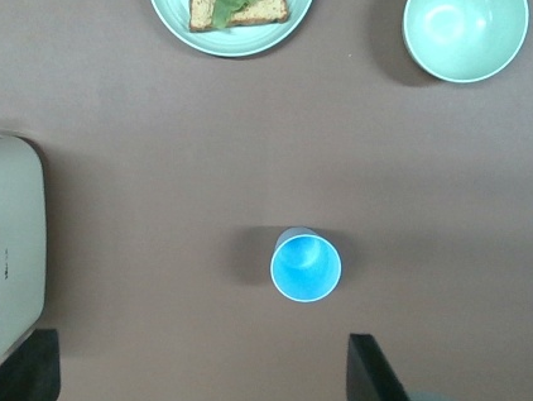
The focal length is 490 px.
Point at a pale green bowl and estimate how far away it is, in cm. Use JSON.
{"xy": [465, 20], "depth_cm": 57.3}
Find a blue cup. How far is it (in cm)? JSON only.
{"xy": [305, 263], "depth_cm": 61.2}
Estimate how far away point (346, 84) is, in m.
0.597
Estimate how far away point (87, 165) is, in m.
0.617
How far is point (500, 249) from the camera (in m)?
0.617
